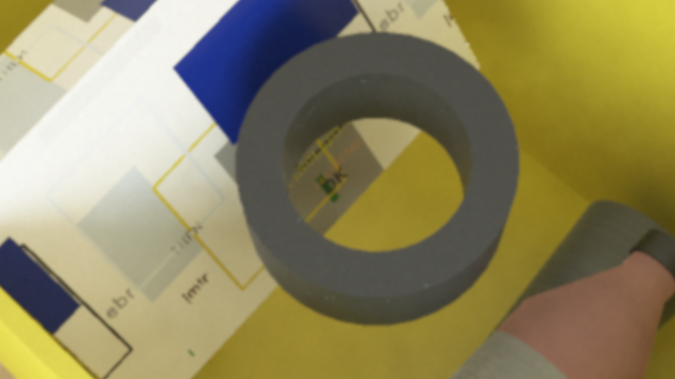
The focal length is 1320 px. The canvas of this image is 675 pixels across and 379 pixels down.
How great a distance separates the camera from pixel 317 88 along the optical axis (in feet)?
1.79

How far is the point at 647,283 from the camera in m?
0.61

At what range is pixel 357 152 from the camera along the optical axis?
2.058 feet

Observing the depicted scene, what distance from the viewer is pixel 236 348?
714 millimetres

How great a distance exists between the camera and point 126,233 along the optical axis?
562 millimetres

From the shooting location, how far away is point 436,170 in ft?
2.49

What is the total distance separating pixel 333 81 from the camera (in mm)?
545
